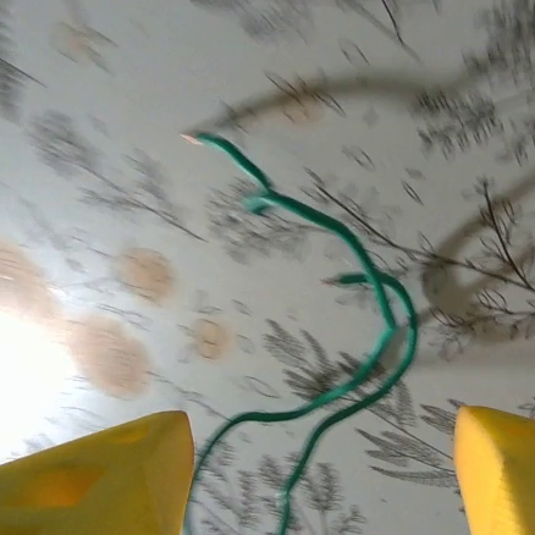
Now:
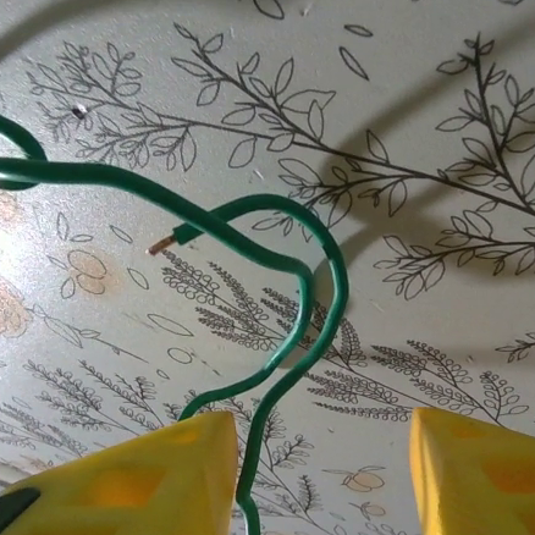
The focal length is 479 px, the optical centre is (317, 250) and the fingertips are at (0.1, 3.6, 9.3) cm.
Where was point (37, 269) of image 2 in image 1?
[168, 336]
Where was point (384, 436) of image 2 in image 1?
[430, 506]
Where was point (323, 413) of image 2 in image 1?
[378, 479]
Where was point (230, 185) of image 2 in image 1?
[328, 270]
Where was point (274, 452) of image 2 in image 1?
[329, 529]
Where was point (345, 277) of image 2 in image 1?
[416, 333]
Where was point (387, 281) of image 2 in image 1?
[432, 344]
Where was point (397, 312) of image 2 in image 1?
[440, 372]
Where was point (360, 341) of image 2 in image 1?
[412, 401]
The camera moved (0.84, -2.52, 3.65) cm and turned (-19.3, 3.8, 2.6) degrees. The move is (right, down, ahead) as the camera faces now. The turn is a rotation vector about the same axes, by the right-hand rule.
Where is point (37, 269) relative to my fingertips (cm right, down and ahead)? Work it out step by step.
Match in image 1: (168, 336)
Lens distortion: small
With the camera's turn undone = (168, 336) rotated by (19.3, -3.8, -2.6) degrees = (134, 181)
Shift in x = 134 − 37 = 97 px
Pixels from centre = 134 − 317 = -183 px
Depth = (focal length × move right − pixels from centre × move ahead) ÷ shift = (479 × 0.84 − (-183) × 3.65) ÷ 97 = (402.36 − (-667.95)) ÷ 97 = 1070.31 ÷ 97 = 11.0 cm
Right of the camera = (x − centre x) × depth ÷ focal length = (37 − 317) × 11.0 ÷ 479 = -6.4 cm
Down from the camera = (y − centre y) × depth ÷ focal length = (269 − 250) × 11.0 ÷ 479 = 0.4 cm
Offset = (right, down, depth) − fingertips = (-6.4, 0.4, 11.0) − (0.1, 3.6, 9.3) = (-6.5, -3.2, 1.7) cm
Between the fingers? no
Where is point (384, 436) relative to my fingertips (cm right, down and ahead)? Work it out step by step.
Match in image 1: (430, 506)
Lens distortion: small
With the camera's turn undone = (430, 506) rotated by (19.3, -3.8, -2.6) degrees = (393, 319)
Shift in y = 319 − 436 = -117 px
Pixels from centre = 319 − 250 = 69 px
Depth = (focal length × move down − pixels from centre × move ahead) ÷ shift = (479 × (-2.52) − 69 × 3.65) ÷ (-117) = (-1207.08 − 251.85) ÷ (-117) = -1458.93 ÷ (-117) = 12.5 cm
Right of the camera = (x − centre x) × depth ÷ focal length = (384 − 317) × 12.5 ÷ 479 = 1.7 cm
Down from the camera = (y − centre y) × depth ÷ focal length = (436 − 250) × 12.5 ÷ 479 = 4.9 cm
Offset = (right, down, depth) − fingertips = (1.7, 4.9, 12.5) − (0.1, 3.6, 9.3) = (1.6, 1.3, 3.2) cm
Between the fingers? no
